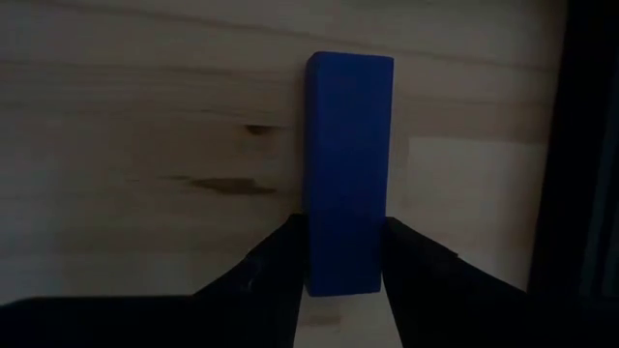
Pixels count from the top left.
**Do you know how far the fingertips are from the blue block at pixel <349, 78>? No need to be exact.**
about 0.05 metres

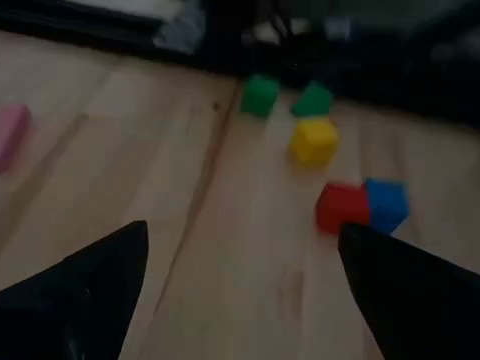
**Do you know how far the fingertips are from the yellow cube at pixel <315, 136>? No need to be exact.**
about 0.20 metres

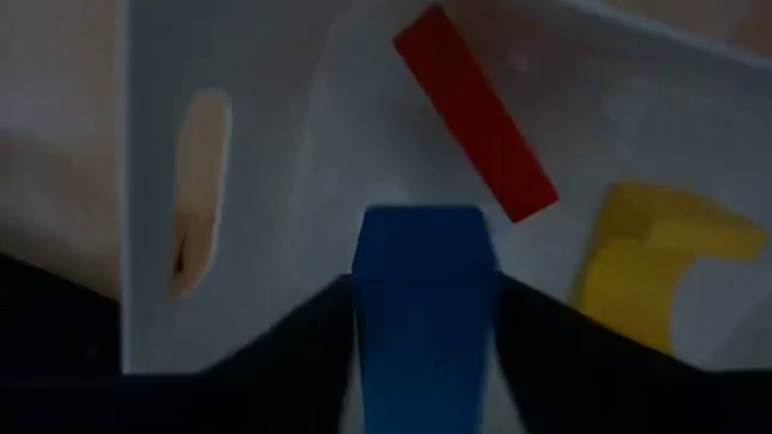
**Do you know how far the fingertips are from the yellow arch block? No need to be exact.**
about 0.08 metres

